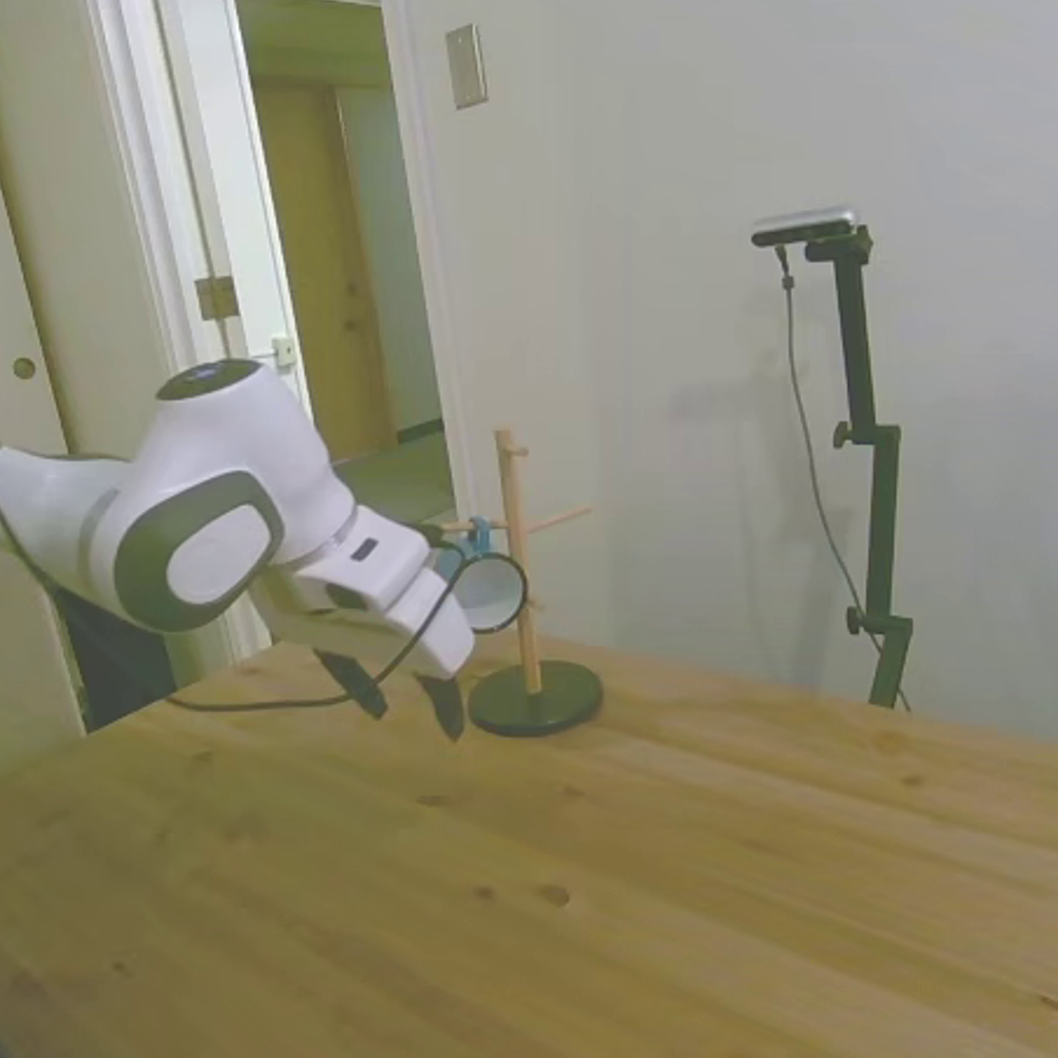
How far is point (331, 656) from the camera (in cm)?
75.9
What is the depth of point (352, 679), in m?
0.771
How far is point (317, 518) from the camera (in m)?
0.625
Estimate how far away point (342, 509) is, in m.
0.642
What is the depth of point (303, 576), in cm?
63.1
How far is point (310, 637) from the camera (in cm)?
73.8
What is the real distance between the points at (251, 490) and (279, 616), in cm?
20.1
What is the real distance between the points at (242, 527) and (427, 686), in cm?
21.4
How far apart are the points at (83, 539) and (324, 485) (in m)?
0.153
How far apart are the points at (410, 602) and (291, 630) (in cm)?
16.2
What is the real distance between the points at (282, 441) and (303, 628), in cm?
19.9
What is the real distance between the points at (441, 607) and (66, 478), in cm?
26.4
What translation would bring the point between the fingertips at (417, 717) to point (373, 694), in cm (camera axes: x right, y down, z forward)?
-4.0, -1.7, 1.3
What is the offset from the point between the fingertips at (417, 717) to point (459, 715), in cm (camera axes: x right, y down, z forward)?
3.7, -1.0, -3.3
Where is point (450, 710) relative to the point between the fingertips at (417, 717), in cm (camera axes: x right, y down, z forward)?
3.1, -1.7, -4.7
